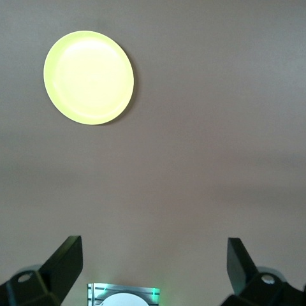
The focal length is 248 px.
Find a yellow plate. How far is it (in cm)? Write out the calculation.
Pixel: (88, 78)
Opposite edges: (54, 44), (122, 112)
Apparent span = sqrt((122 - 54)**2 + (112 - 44)**2) = 96 px
Physical span ~ 18.6 cm
Depth = focal length * physical span / apparent span = 248 * 18.6 / 96 = 48.1 cm
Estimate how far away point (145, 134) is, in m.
0.546
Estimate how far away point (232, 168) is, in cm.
56.4
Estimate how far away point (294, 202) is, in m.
0.584
